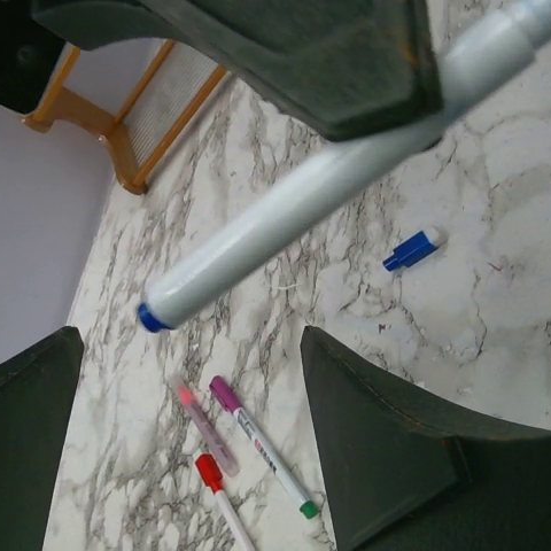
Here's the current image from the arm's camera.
Would you say the red cap at pixel [207, 467] or the blue cap at pixel [411, 251] is farther from the gripper's fingertips?
=> the red cap
Left or right: which way does the blue cap at pixel [411, 251] travel to reach the purple cap at pixel [220, 389] in this shot?
=> left
The purple cap at pixel [220, 389] remains still. In the picture, must the blue cap at pixel [411, 251] travel down or up to get to it?
=> down
